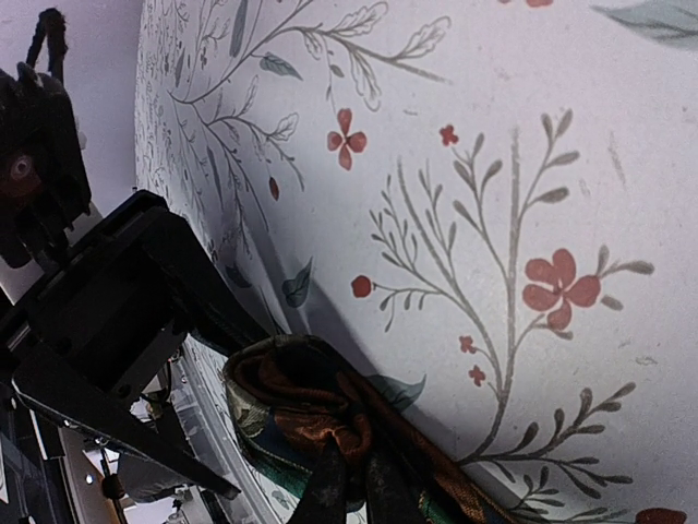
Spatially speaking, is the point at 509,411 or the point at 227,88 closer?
the point at 509,411

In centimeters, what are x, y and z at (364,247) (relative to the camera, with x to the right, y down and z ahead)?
(0.3, -0.3, 8.8)

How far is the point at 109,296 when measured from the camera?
0.116 m

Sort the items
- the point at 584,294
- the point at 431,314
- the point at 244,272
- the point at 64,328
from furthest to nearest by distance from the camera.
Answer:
the point at 244,272
the point at 64,328
the point at 431,314
the point at 584,294

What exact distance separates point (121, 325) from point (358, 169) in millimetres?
116

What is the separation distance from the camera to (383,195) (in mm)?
79

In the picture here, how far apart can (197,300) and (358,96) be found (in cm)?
8.6

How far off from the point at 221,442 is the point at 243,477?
0.048 meters

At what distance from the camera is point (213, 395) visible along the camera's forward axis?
29.1 cm

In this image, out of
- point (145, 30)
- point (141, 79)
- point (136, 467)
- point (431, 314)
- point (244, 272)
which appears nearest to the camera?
point (431, 314)

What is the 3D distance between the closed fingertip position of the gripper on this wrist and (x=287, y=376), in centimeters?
2.8

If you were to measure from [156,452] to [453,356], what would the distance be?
0.290ft

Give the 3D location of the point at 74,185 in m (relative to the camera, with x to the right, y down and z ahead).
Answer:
(-0.078, -0.021, 0.084)

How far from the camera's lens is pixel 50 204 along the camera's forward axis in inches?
3.08

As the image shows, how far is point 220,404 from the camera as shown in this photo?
275 mm

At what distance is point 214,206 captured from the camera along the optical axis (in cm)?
17.7

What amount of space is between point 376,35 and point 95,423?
12.8cm

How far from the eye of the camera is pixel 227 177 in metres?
0.155

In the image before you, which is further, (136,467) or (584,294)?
(136,467)

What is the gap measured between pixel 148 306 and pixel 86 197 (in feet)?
0.210

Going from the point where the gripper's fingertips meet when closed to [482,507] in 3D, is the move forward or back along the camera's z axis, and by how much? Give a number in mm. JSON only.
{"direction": "back", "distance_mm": 28}

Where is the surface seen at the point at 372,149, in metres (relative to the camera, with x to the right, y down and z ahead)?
(0.005, -0.024, 0.079)

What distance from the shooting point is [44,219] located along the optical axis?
0.078m

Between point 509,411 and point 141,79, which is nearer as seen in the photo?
point 509,411

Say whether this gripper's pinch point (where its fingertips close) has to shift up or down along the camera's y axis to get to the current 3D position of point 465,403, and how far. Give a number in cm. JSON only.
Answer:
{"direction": "up", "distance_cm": 2.2}

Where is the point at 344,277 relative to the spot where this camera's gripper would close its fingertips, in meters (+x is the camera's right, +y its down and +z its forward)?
(-0.003, -0.047, 0.004)

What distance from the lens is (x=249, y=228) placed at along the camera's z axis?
0.144 m
